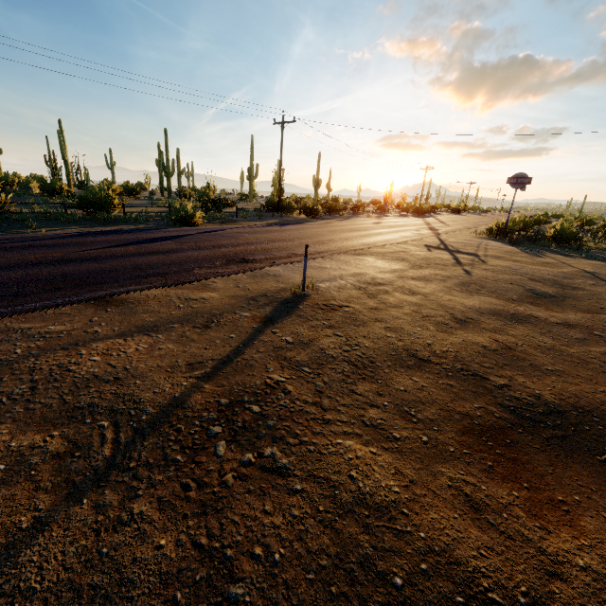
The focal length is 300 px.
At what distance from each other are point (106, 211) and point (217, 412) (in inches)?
692

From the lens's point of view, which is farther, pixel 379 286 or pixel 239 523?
pixel 379 286

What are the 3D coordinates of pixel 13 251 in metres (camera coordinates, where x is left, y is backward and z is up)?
(8.08, -8.46, 1.44)

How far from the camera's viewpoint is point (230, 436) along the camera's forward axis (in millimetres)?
2951

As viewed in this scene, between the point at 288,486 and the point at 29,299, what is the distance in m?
5.65

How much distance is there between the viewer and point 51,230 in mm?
12359

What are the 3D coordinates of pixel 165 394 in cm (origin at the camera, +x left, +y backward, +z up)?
(154, -338, -102)

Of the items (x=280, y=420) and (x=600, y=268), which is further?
(x=600, y=268)

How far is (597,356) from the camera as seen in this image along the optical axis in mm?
5672

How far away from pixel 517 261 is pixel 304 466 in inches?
614

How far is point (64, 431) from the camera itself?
9.21ft

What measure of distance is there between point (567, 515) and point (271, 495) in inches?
99.1

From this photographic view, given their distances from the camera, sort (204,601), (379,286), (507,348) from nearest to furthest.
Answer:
(204,601), (507,348), (379,286)

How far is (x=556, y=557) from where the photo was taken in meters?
2.21

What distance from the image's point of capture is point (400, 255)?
1297 centimetres

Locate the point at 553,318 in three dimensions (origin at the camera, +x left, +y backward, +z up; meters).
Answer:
(-6.09, -7.36, -0.38)

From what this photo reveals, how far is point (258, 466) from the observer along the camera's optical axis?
104 inches

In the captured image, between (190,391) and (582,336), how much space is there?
7922mm

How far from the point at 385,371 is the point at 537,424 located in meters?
1.83

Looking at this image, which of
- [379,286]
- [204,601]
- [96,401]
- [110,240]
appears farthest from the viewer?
[110,240]

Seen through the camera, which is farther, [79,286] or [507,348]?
[79,286]

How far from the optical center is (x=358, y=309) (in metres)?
6.48

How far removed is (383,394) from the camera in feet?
12.5
